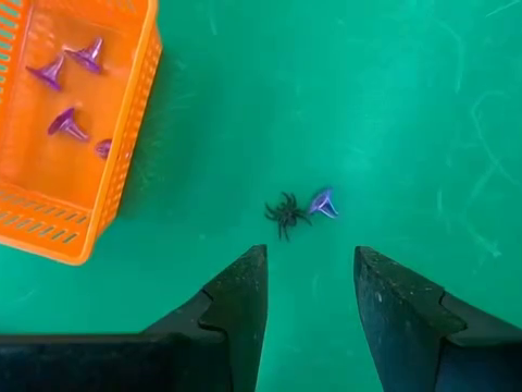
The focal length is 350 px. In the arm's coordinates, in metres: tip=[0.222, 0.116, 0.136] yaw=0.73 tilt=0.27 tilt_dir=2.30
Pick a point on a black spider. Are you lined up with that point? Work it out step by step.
Black spider: at (285, 212)
Spot straight below the gripper: (295, 209)
Offset right in the picture ≈ -0.007 m
Offset up in the picture ≈ -0.002 m
Picture right, in the arm's axes = (cos(yaw), sin(yaw)) = (cos(0.73), sin(0.73)) = (0.745, 0.667)
Picture up, in the arm's axes = (-sin(yaw), cos(yaw)) = (-0.667, 0.745)
Move = offset right × picture right + offset up × picture up = -0.007 × (0.745, 0.667) + (-0.002) × (-0.667, 0.745) = (-0.004, -0.006) m
Target = tip + move = (0.222, 0.116) + (-0.004, -0.006) = (0.218, 0.110) m
Distance to move = √((-0.004)² + (-0.006)²) = 0.007 m
Lined up (within 0.02 m)? 0.007 < 0.02, so yes
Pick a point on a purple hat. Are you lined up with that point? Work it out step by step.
Purple hat: at (322, 204)
Spot straight below the gripper: (295, 209)
Offset right in the picture ≈ 0.019 m
Offset up in the picture ≈ 0.005 m
Picture right, in the arm's axes = (cos(yaw), sin(yaw)) = (cos(0.73), sin(0.73)) = (0.745, 0.667)
Picture up, in the arm's axes = (-sin(yaw), cos(yaw)) = (-0.667, 0.745)
Move = offset right × picture right + offset up × picture up = 0.019 × (0.745, 0.667) + 0.005 × (-0.667, 0.745) = (0.011, 0.016) m
Target = tip + move = (0.222, 0.116) + (0.011, 0.016) = (0.233, 0.132) m
Distance to move = √(0.011² + 0.016²) = 0.019 m
Lined up (within 0.02 m)? 0.019 < 0.02, so yes
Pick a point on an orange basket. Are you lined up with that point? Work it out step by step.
Orange basket: at (33, 130)
Spot straight below the gripper: (295, 209)
Offset right in the picture ≈ -0.177 m
Offset up in the picture ≈ 0.055 m
Picture right, in the arm's axes = (cos(yaw), sin(yaw)) = (cos(0.73), sin(0.73)) = (0.745, 0.667)
Picture up, in the arm's axes = (-sin(yaw), cos(yaw)) = (-0.667, 0.745)
Move = offset right × picture right + offset up × picture up = -0.177 × (0.745, 0.667) + 0.055 × (-0.667, 0.745) = (-0.169, -0.077) m
Target = tip + move = (0.222, 0.116) + (-0.169, -0.077) = (0.053, 0.039) m
Distance to move = √((-0.169)² + (-0.077)²) = 0.186 m
Lined up (within 0.02 m)? 0.186 ≥ 0.02, so no
